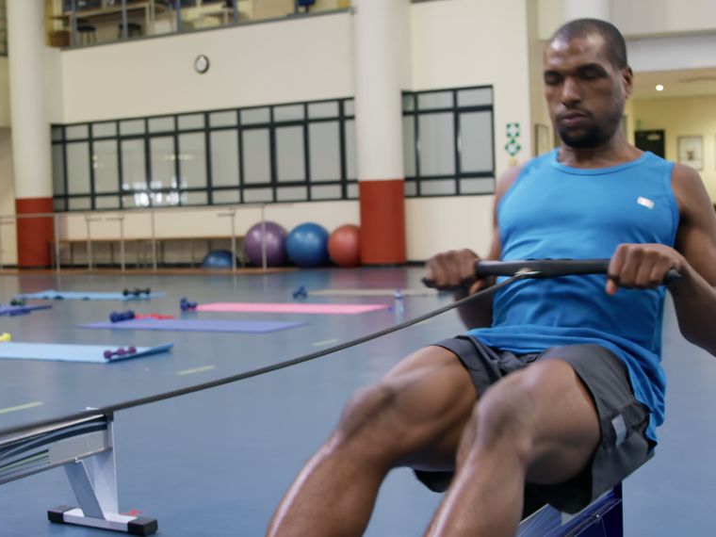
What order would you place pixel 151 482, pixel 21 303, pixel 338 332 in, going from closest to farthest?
pixel 151 482 < pixel 338 332 < pixel 21 303

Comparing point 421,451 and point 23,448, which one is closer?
point 421,451

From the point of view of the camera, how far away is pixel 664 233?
1965 millimetres

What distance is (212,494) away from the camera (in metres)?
2.69

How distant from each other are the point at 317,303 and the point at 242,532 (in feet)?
20.2

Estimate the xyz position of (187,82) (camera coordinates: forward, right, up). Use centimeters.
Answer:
(1575, -255, 278)

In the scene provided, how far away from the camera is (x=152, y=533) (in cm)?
239

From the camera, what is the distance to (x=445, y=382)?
171 cm

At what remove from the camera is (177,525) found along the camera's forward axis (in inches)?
96.2

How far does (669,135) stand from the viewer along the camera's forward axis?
66.2 feet

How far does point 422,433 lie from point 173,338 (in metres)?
4.82

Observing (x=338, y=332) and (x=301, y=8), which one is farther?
(x=301, y=8)

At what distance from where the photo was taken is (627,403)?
1.76 metres

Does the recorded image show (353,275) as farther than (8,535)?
Yes

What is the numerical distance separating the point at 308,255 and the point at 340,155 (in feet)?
5.20

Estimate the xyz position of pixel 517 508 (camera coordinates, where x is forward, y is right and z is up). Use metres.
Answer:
(1.45, 0.22, -0.32)

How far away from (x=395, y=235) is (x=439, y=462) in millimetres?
12286

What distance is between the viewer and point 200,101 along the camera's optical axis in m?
15.7

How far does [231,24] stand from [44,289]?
18.4 ft

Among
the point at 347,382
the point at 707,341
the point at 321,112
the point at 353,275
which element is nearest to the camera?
the point at 707,341

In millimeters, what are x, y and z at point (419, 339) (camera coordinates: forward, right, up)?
(5825, 336, -388)

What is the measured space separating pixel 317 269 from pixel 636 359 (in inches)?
485

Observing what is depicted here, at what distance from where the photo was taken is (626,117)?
18.6m
